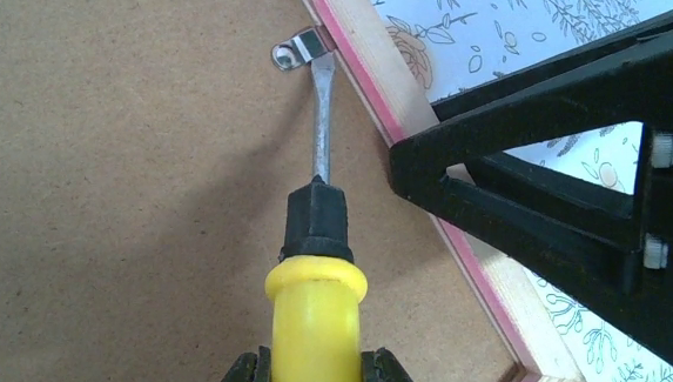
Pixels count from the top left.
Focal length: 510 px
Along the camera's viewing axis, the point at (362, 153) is 149mm out.
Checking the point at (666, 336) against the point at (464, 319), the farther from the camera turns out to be the point at (464, 319).
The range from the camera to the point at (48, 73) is 107mm.
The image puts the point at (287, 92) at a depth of 137mm.
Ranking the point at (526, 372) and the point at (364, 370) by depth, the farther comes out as the point at (526, 372).
